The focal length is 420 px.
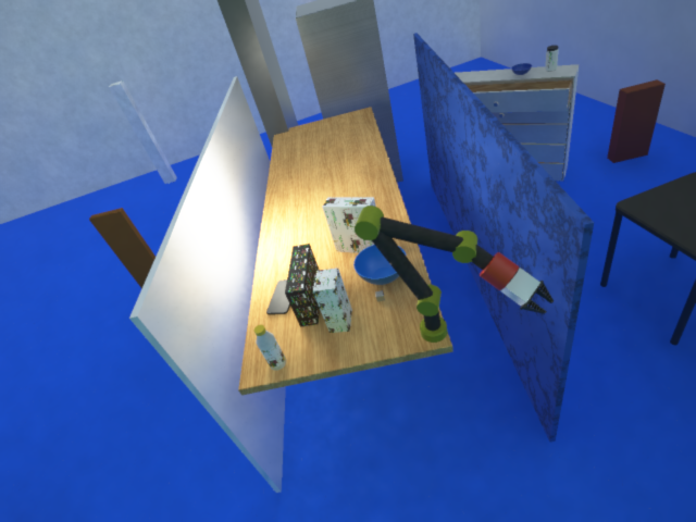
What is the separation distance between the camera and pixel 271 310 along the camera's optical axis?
1.413 m

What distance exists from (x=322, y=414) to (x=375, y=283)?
79.5 cm

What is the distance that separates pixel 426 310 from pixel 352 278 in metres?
0.404

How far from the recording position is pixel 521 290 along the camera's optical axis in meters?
1.013

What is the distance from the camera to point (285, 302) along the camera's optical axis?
142.5 cm

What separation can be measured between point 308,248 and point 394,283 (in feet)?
0.994

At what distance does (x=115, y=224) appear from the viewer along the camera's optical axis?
2.068 metres

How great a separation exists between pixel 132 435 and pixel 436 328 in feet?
5.328

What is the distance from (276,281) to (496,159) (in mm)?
866

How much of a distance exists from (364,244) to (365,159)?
28.64 inches

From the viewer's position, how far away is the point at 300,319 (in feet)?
4.302

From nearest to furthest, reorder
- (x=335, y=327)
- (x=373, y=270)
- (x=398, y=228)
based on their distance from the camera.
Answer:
(x=398, y=228), (x=335, y=327), (x=373, y=270)

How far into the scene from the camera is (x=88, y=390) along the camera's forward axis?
7.405 feet

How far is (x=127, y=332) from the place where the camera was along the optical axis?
8.354ft

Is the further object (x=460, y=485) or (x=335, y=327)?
(x=460, y=485)

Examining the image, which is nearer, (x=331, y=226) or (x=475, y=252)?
(x=475, y=252)

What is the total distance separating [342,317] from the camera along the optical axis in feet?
4.053

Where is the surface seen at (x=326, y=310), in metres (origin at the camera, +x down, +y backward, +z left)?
(0.143, -1.222, 0.061)

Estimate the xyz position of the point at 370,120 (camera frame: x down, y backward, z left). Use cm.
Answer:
(-80.9, -243.0, -12.8)

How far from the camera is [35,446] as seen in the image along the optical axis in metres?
2.061

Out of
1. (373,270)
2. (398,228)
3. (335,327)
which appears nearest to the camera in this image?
(398,228)

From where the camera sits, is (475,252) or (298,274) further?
(298,274)

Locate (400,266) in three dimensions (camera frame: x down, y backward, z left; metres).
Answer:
(0.015, -1.033, -0.129)
